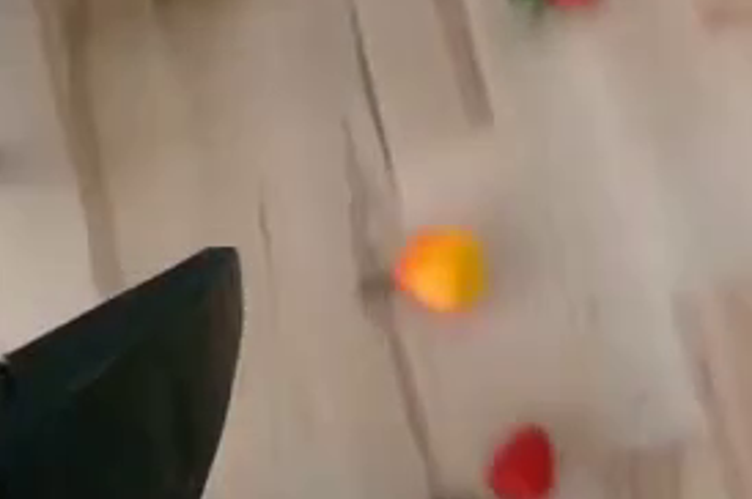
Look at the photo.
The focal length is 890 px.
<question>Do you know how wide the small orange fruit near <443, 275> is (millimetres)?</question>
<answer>32 millimetres.</answer>
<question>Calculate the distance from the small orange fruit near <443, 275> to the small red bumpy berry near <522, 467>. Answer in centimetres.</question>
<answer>7.0 centimetres.</answer>
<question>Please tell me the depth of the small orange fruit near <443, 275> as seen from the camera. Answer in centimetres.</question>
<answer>31.1 centimetres.</answer>
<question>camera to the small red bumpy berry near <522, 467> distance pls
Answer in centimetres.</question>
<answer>30.0 centimetres.</answer>
